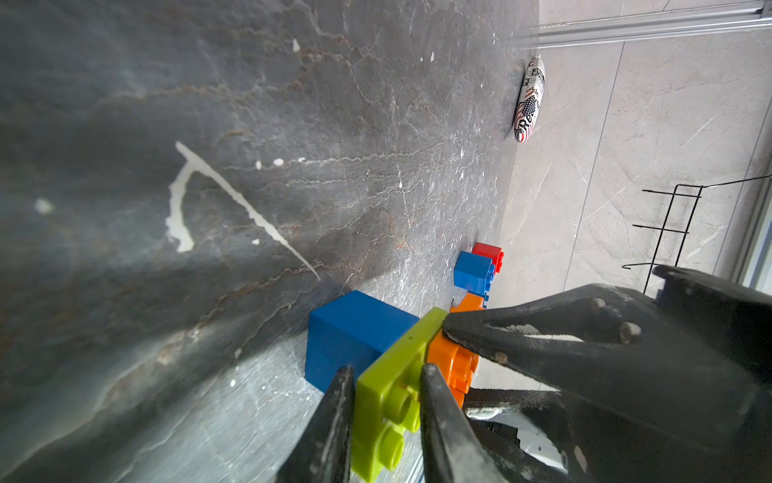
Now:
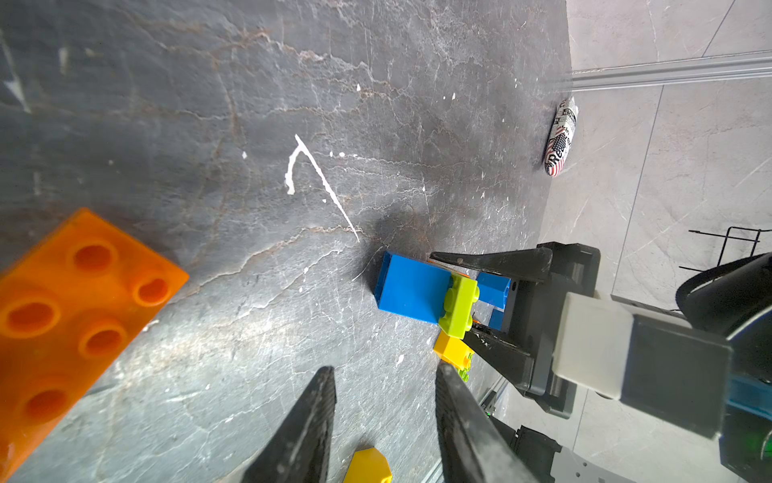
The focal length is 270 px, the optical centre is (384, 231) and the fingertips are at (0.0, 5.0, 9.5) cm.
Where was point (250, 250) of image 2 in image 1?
[109, 373]
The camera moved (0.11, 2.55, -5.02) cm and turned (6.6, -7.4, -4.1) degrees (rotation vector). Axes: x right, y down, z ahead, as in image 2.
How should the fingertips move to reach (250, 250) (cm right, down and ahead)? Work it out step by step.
In image 1: (109, 373)
Lens distortion: small
Without the rotation = (109, 373) rotated by (-6.6, 7.4, 4.1) degrees = (149, 377)
Shift in y = 377 − 250 = 127 px
Pixels from centre = 377 − 231 = 146 px
Depth = (focal length × move down − pixels from centre × move ahead) ÷ shift = (270 × 2.55 − 146 × (-5.02)) ÷ 127 = (688.5 − (-732.92)) ÷ 127 = 1421.42 ÷ 127 = 11.2 cm
Right of the camera = (x − centre x) × depth ÷ focal length = (250 − 384) × 11.2 ÷ 270 = -5.6 cm
Down from the camera = (y − centre y) × depth ÷ focal length = (250 − 231) × 11.2 ÷ 270 = 0.8 cm
Offset = (right, down, depth) − fingertips = (-5.6, 0.8, 11.2) − (0.0, 5.0, 9.5) = (-5.6, -4.2, 1.7) cm
Between the fingers? no
